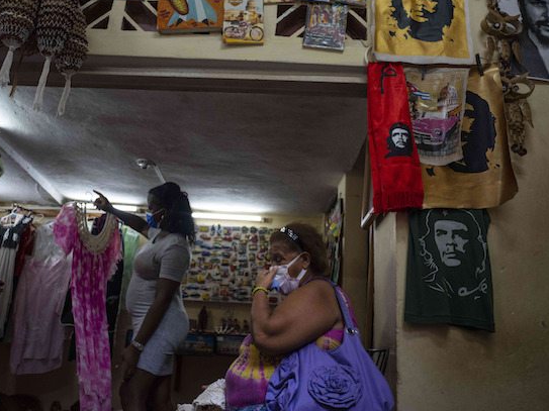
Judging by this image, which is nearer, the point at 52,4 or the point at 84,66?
the point at 52,4

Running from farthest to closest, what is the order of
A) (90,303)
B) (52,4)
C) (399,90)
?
1. (90,303)
2. (399,90)
3. (52,4)

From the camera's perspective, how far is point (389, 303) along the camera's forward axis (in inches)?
103

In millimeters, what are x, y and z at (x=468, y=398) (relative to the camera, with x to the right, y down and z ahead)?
(958, 954, 2382)

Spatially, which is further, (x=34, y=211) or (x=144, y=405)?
(x=34, y=211)

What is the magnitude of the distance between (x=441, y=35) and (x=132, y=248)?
15.4ft

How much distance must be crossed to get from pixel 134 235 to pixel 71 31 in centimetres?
418

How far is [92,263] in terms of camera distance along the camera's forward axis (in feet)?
13.2

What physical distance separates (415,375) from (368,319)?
76 centimetres

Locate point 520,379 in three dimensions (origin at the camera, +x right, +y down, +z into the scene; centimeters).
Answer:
(124, 88, 244)

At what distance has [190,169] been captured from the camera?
5215 mm

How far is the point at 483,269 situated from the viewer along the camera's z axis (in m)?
2.50

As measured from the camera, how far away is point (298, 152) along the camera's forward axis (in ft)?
15.2

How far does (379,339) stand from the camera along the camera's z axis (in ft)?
9.23

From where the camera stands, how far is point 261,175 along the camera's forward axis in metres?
5.31

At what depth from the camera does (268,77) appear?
2762 mm

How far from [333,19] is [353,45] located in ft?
0.65

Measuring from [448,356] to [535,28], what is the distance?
6.61 feet

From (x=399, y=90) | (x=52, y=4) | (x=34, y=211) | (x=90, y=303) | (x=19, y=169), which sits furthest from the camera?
(x=34, y=211)

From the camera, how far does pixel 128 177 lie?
5582 mm

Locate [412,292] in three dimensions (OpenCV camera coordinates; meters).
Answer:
(0.71, 0.45, 2.46)

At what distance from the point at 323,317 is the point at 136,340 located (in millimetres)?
1333
